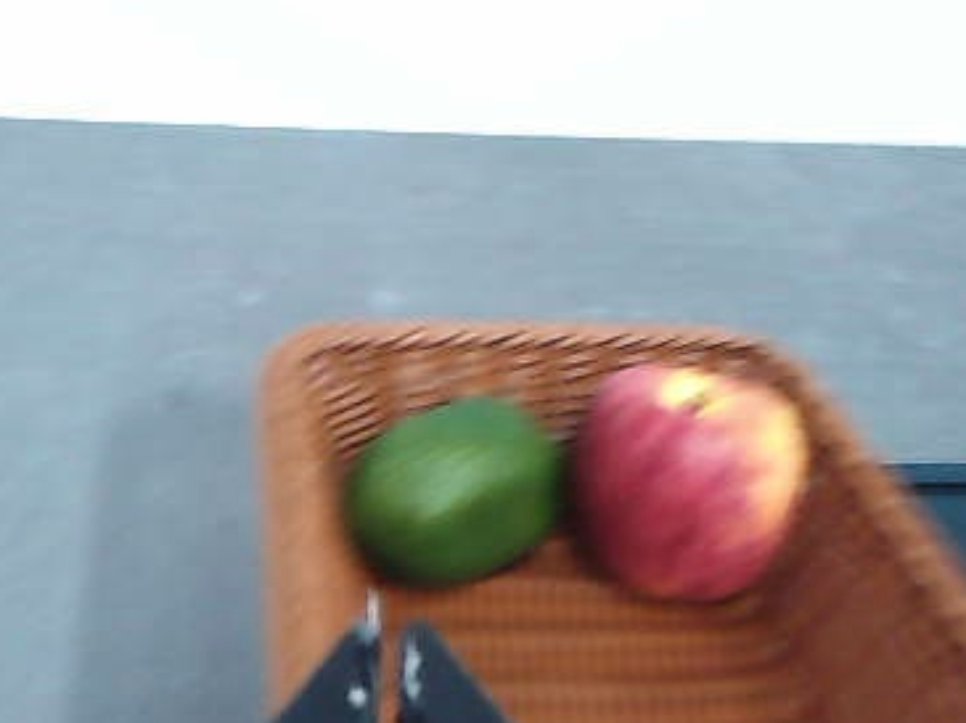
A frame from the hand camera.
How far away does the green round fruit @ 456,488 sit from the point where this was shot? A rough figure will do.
0.37 metres
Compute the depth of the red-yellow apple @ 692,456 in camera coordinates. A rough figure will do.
0.36 metres
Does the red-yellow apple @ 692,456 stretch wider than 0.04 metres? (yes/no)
Yes
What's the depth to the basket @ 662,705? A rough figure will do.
0.36 metres
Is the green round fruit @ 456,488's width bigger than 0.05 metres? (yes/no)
Yes
